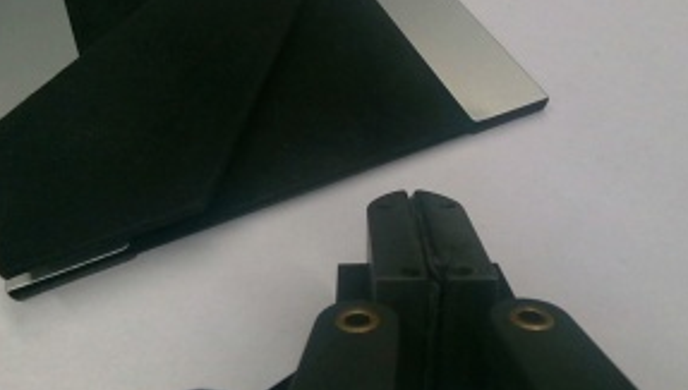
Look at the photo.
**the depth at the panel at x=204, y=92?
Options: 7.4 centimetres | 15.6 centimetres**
15.6 centimetres

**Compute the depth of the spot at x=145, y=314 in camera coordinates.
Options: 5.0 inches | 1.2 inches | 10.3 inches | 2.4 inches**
5.0 inches

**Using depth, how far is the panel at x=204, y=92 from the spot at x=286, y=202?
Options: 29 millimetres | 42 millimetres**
42 millimetres

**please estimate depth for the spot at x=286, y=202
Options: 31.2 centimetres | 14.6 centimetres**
14.6 centimetres

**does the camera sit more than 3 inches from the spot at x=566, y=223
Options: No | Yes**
Yes

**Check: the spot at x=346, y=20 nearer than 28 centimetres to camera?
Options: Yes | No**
Yes

